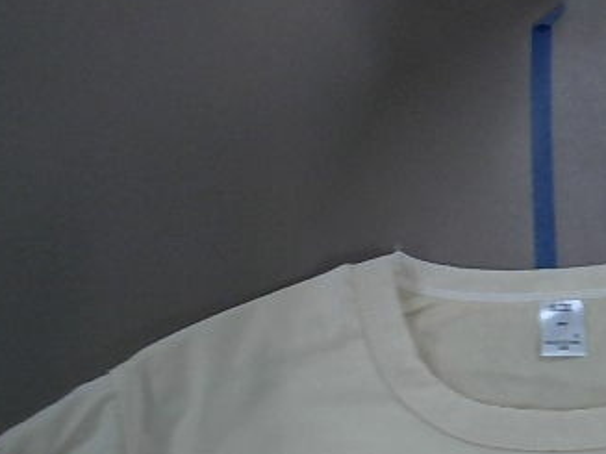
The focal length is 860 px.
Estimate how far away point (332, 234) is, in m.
0.396
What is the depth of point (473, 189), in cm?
40.2
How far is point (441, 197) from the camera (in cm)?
40.1
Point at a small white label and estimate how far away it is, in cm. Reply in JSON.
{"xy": [564, 323], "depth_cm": 38.2}
